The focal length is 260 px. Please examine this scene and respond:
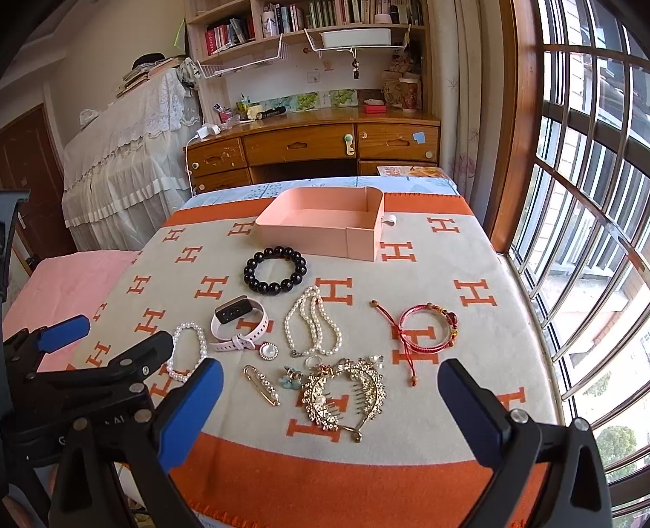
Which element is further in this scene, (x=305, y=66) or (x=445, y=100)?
(x=305, y=66)

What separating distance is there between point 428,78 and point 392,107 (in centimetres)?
26.4

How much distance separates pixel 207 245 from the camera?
432mm

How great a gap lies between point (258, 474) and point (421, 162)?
3.616 ft

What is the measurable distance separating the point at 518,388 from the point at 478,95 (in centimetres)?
96.0

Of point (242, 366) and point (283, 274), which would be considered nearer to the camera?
point (242, 366)

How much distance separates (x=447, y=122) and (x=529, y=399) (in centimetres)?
98.3

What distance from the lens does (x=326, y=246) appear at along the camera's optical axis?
350 millimetres

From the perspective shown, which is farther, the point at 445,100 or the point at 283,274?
the point at 445,100

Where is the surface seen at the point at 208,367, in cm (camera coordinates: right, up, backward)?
(-4.9, -4.2, -9.4)

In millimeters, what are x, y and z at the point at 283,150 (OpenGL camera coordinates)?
(-180, 492, -1047)

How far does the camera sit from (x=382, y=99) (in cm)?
124.4

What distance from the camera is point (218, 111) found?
4.108 feet

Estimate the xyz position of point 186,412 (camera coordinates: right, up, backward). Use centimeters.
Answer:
(-4.8, -5.0, -6.9)

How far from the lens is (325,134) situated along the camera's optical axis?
968 millimetres

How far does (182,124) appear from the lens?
1.120m

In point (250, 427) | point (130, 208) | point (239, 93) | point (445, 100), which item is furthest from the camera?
point (239, 93)

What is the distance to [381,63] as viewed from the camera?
1100 millimetres

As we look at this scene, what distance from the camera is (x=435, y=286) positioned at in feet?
0.964

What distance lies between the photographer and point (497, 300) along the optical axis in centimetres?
26.2

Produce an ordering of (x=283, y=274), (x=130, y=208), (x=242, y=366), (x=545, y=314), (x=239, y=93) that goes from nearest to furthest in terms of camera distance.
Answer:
1. (x=242, y=366)
2. (x=283, y=274)
3. (x=545, y=314)
4. (x=130, y=208)
5. (x=239, y=93)

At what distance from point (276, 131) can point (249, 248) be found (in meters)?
0.802

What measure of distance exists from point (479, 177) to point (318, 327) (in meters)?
0.945
